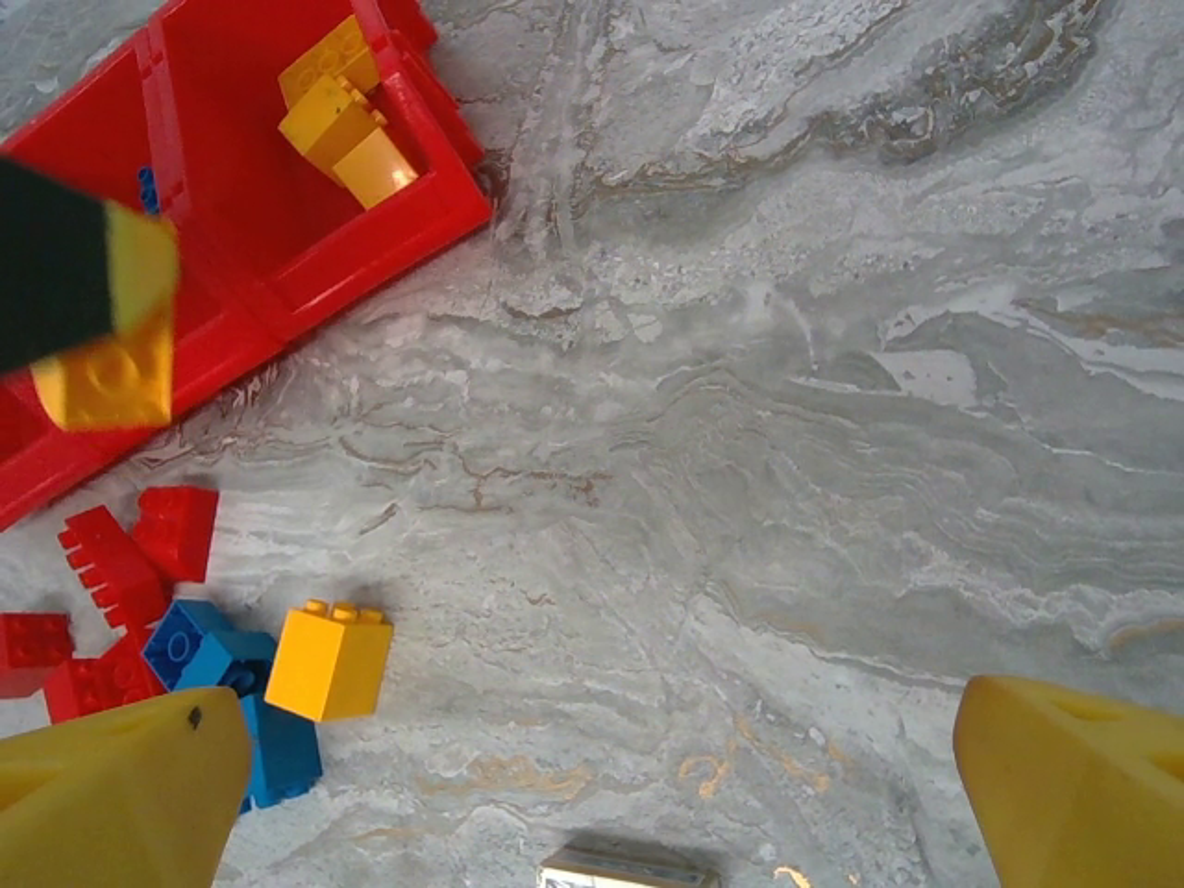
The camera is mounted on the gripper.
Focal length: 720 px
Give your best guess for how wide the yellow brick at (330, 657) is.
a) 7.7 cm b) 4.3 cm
b
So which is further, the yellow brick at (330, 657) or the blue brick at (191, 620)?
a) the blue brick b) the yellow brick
a
